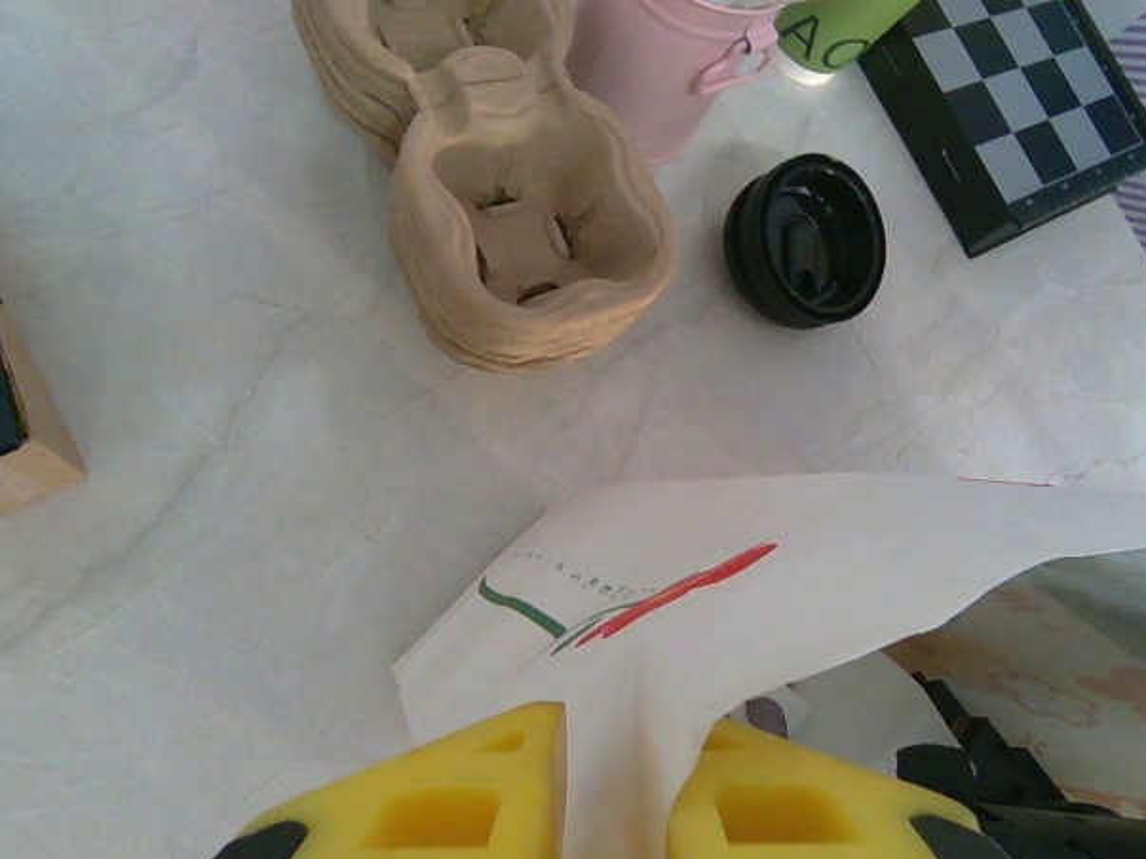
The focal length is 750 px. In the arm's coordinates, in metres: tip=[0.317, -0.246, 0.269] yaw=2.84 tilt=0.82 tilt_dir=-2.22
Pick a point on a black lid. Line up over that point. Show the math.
Black lid: pixel (804, 242)
Going straight down, the gripper lands at: (603, 740)
Gap right in the image ≈ 0.198 m
Gap up in the image ≈ 0.243 m
Image right, in the arm's axes = (cos(yaw), sin(yaw)) = (cos(2.84), sin(2.84)) = (-0.955, 0.297)
Image up, in the arm's axes = (-sin(yaw), cos(yaw)) = (-0.297, -0.955)
Move = gap right × image right + gap up × image up = 0.198 × (-0.955, 0.297) + 0.243 × (-0.297, -0.955) = (-0.261, -0.173) m
New position = tip + move = (0.317, -0.246) + (-0.261, -0.173) = (0.056, -0.419) m
Distance to move = √((-0.261)² + (-0.173)²) = 0.313 m
Already lined up (within 0.02 m)? 0.313 ≥ 0.02, so no
